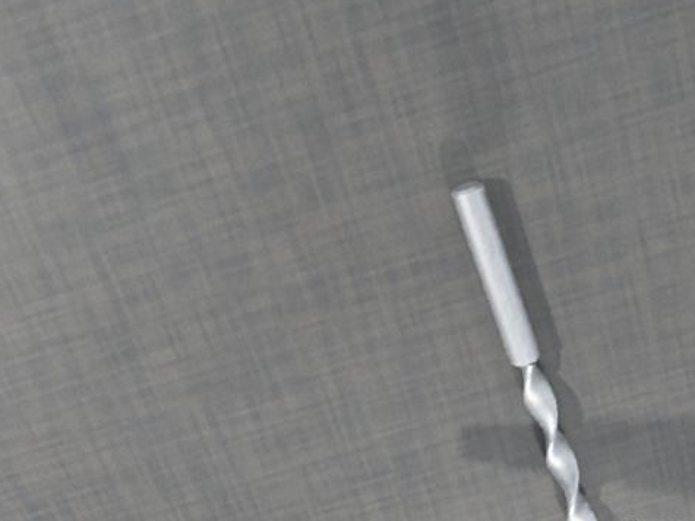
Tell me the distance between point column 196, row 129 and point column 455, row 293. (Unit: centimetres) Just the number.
5.9
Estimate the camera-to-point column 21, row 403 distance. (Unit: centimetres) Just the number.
17.3
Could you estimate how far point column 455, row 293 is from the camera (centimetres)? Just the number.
16.5
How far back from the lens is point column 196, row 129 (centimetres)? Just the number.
15.6
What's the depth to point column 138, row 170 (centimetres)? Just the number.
15.8
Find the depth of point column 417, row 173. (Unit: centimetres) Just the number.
15.8
